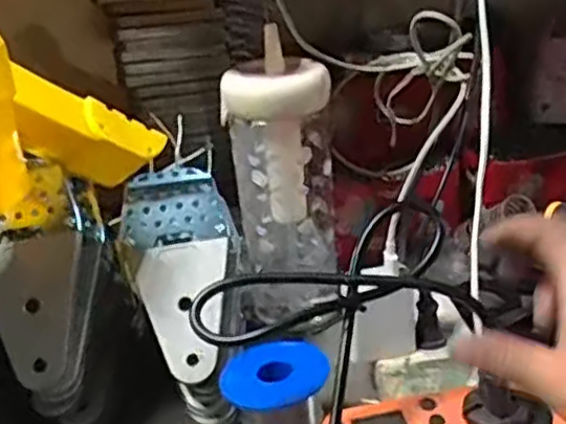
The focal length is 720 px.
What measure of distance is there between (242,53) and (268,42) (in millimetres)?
274

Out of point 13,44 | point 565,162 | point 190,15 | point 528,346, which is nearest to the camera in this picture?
point 528,346

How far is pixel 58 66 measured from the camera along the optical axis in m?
0.904

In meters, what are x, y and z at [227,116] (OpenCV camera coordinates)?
(-0.043, -0.075, 0.570)

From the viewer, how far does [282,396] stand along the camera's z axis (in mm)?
433

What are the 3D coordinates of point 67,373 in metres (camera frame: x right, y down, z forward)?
(-0.138, 0.104, 0.487)

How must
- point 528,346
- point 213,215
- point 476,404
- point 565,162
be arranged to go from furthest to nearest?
point 565,162 → point 213,215 → point 476,404 → point 528,346

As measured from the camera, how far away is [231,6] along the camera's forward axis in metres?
0.826

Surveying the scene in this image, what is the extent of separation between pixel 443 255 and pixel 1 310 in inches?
14.76

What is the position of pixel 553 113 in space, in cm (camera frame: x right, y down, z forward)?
(30.4, -11.1, 78.4)

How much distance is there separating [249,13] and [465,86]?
1.183 ft

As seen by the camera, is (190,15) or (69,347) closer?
(69,347)

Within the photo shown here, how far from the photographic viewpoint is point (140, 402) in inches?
21.20

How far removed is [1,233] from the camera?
505mm

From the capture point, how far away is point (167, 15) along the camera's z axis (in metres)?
0.793

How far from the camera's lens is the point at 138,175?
531 millimetres

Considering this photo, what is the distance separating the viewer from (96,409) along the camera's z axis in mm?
524

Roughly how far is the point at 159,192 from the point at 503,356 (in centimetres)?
29.7

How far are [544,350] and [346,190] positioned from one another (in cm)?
37.0

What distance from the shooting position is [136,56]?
2.618 feet

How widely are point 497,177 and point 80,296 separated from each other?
1.359ft

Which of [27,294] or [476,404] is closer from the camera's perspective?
[476,404]
